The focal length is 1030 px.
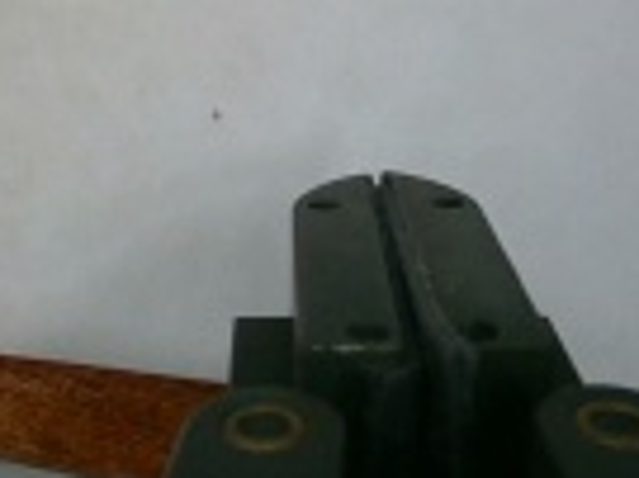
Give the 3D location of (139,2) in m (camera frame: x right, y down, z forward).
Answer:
(-0.021, -0.027, 0.118)

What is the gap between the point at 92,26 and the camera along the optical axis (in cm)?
11.6

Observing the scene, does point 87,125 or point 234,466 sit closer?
point 234,466

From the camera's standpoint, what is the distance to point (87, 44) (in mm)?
115

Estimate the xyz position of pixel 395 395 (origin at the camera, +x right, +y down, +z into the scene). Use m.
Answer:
(0.005, 0.011, 0.073)

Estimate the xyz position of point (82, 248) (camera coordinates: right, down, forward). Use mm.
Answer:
(-26, 1, 111)

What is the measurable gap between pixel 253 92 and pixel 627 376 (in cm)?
5.5

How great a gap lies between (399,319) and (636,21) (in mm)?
71

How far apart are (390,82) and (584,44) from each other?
26mm

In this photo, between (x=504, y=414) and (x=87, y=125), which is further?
(x=87, y=125)

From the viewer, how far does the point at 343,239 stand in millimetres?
88

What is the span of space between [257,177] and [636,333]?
48mm

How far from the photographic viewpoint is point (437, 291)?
79mm

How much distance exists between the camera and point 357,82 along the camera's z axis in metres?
0.12

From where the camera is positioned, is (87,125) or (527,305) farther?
(87,125)

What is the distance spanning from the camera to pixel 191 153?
0.12 m

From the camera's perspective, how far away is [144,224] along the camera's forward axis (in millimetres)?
113

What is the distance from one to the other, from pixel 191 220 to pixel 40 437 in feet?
0.10

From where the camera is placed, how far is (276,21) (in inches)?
4.75

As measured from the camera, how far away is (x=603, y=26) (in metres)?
0.13
